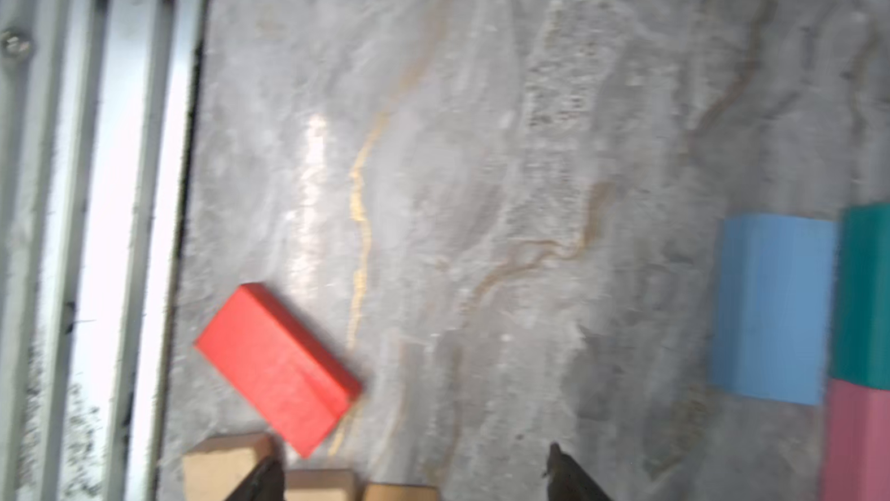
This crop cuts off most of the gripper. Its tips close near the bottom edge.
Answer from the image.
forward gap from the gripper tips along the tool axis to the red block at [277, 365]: 1.8 inches
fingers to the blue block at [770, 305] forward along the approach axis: 2.0 inches
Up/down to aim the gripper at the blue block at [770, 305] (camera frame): up
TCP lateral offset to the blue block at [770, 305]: 4.8 inches to the right
